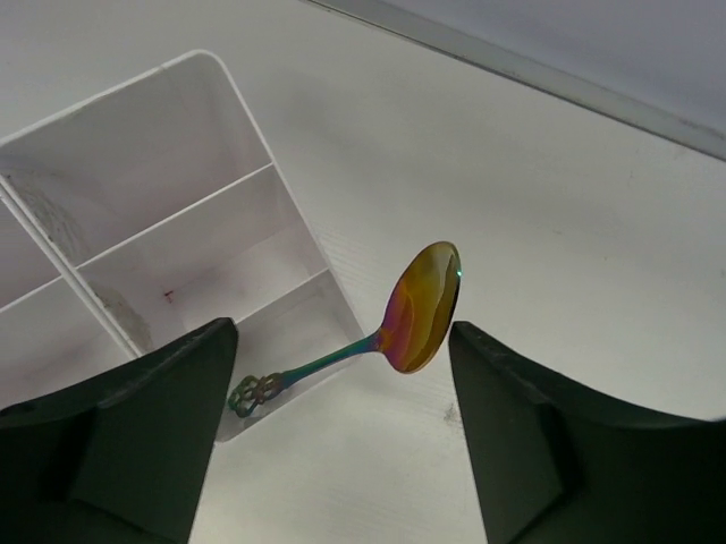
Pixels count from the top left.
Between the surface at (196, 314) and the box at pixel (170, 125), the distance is 130 mm.
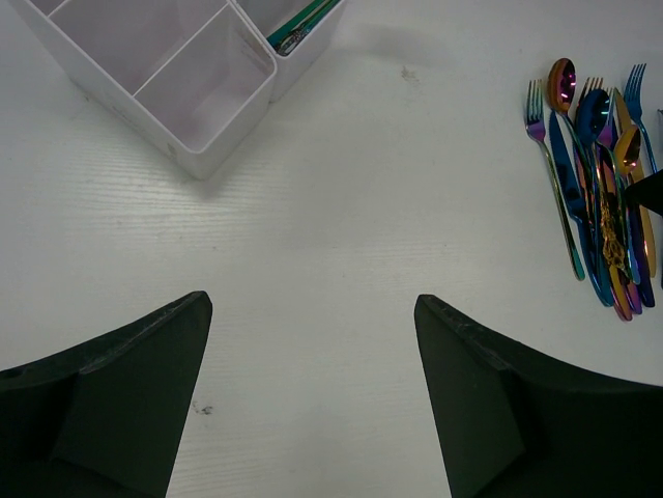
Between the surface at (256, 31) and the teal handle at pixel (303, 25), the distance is 57 mm.
